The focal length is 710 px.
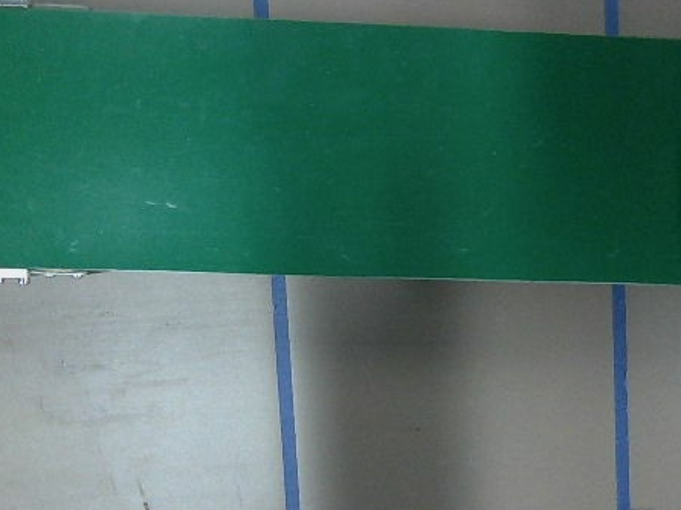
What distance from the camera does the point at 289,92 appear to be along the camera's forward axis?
16.58 inches

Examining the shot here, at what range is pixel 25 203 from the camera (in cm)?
41.0

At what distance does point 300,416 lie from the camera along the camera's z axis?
49.8cm

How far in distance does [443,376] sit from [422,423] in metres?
0.037

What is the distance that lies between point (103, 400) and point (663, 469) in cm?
40.7

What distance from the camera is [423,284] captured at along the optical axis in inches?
19.62

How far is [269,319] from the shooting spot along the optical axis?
49.4cm

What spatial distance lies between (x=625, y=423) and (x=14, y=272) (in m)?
0.424

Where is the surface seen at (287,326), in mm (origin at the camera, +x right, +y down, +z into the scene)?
(-37, 50, 495)

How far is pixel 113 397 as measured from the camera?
1.609ft

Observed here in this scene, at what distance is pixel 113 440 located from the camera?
492mm

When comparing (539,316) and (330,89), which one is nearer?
(330,89)

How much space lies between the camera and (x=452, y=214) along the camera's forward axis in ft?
1.398

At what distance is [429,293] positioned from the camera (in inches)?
19.64

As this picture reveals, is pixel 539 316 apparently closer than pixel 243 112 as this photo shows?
No

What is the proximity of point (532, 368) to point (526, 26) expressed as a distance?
0.241 m

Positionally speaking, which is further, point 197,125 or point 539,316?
point 539,316

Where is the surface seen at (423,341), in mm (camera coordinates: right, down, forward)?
(59, 61, 500)

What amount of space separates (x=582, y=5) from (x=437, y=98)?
154 millimetres

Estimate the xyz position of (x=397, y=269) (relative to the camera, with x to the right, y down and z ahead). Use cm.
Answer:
(3.4, 0.9, 42.3)

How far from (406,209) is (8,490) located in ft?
1.111
